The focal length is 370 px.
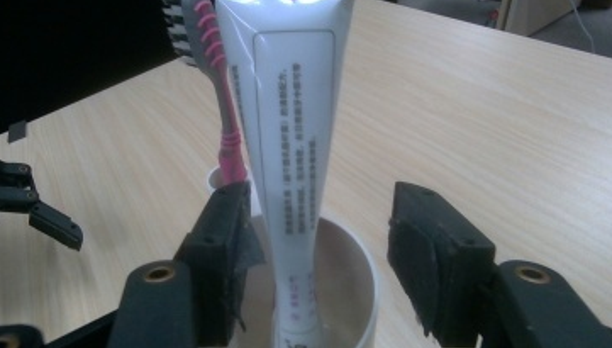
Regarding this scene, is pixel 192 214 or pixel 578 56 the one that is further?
pixel 578 56

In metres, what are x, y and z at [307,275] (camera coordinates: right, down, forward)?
(0.000, 0.036, 0.130)

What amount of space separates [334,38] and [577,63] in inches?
15.54

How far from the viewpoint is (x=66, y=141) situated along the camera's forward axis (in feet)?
1.352

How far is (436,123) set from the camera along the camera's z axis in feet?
1.146

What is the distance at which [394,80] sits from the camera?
412mm

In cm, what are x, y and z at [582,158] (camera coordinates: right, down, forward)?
(21.4, -1.2, 29.6)

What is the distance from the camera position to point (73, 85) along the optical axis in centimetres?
55.0

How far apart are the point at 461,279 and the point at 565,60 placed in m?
0.427

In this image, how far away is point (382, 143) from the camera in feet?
1.108

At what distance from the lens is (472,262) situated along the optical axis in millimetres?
72

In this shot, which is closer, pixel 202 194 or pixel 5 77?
pixel 202 194

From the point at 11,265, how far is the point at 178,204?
5.67 inches

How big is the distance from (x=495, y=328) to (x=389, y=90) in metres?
0.353

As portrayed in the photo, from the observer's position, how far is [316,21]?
105 millimetres

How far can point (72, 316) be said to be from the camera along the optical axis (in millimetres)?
247

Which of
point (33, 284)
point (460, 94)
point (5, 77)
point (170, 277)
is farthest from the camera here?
point (5, 77)
